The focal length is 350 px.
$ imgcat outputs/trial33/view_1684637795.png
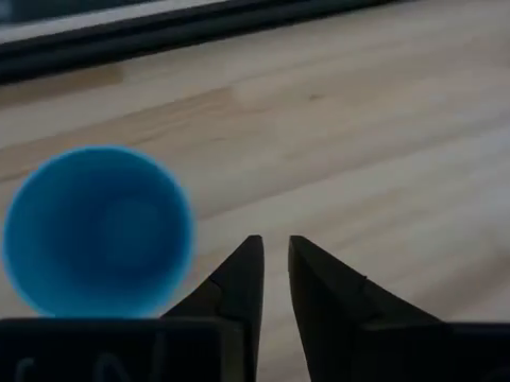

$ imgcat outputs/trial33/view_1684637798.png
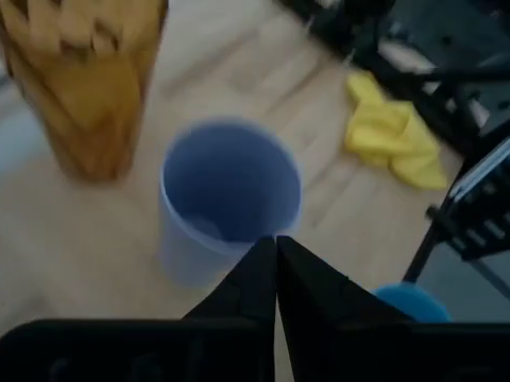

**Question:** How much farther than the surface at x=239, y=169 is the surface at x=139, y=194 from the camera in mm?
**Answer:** approximately 66 millimetres

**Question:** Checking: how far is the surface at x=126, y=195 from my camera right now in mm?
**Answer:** approximately 288 millimetres

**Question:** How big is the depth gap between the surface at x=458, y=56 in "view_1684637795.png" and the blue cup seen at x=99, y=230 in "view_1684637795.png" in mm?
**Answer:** approximately 101 millimetres

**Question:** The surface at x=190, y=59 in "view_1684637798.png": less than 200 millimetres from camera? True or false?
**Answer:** false

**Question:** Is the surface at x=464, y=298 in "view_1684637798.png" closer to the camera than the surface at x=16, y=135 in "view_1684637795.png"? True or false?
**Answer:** false

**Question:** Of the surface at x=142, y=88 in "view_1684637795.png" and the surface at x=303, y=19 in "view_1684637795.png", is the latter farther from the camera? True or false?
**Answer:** true

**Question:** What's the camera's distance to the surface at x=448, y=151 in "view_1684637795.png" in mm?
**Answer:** approximately 315 millimetres

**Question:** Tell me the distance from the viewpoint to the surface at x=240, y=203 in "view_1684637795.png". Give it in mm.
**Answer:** approximately 265 millimetres

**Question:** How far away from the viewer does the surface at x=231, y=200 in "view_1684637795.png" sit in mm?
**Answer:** approximately 263 millimetres

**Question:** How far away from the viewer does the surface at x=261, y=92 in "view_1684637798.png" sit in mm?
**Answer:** approximately 598 millimetres

